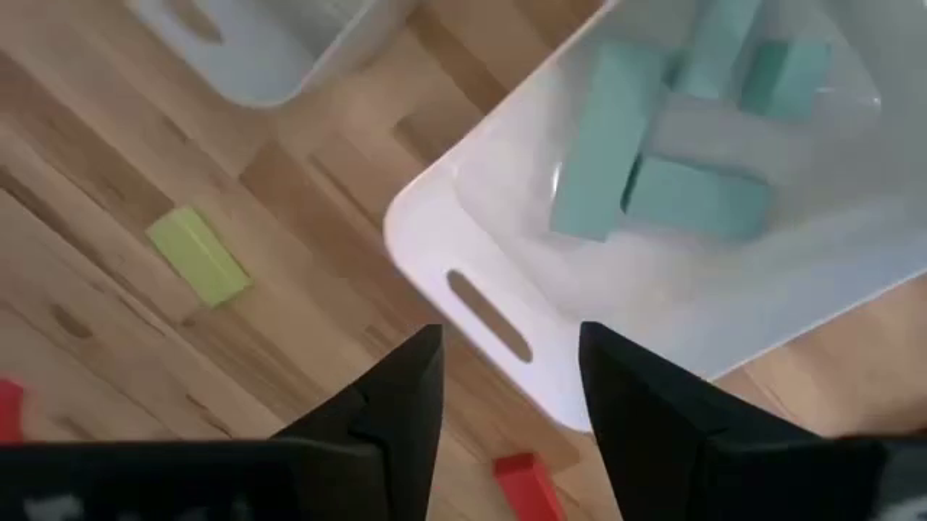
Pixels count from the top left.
From this vantage point, how far off is the red block seen at (519, 471) (centimetres)?
32.2 cm
In this picture, how far from the camera is the yellow-green rectangular block seen at (181, 236) (centimetres)?
28.3 cm
Length of the yellow-green rectangular block seen at (181, 236) (centimetres)?
6.1 cm
gripper aperture needed for the yellow-green rectangular block seen at (181, 236) (centimetres)?
3.3 cm
